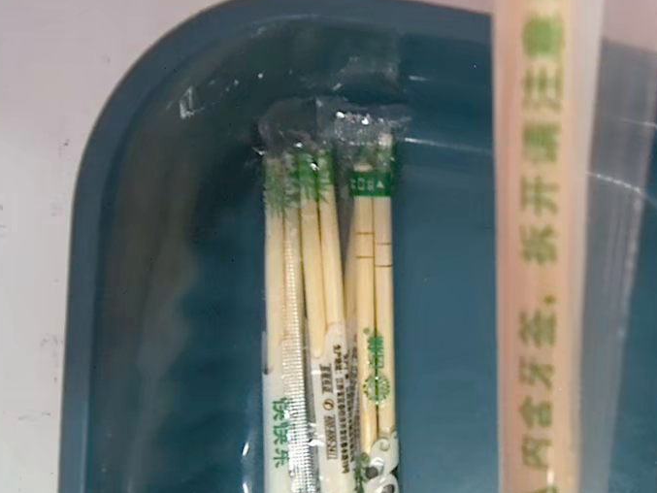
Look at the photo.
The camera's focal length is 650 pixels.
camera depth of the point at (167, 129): 16.1cm
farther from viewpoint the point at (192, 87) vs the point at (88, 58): the point at (88, 58)
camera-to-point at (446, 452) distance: 19.6cm
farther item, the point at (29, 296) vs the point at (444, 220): the point at (29, 296)
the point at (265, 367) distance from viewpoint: 20.2cm
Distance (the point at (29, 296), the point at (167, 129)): 9.1cm
